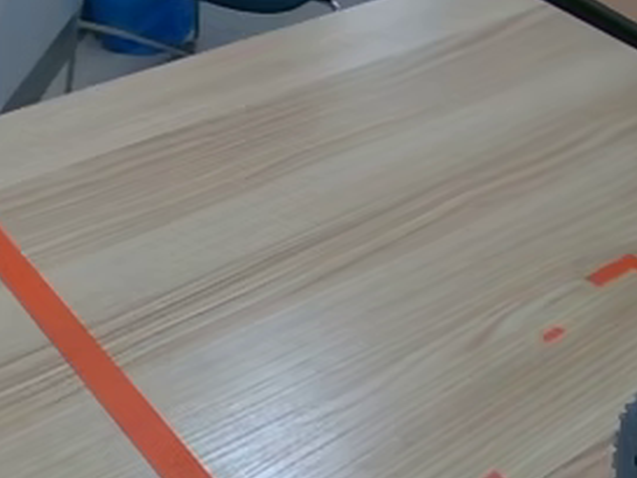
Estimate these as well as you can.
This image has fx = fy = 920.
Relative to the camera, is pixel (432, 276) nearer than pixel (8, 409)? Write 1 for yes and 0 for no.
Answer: 0
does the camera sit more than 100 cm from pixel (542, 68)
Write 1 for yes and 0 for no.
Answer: 0
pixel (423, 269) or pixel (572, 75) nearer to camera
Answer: pixel (423, 269)
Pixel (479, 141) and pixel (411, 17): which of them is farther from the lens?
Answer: pixel (411, 17)
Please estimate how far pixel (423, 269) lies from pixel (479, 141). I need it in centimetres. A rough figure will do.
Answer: 15 cm
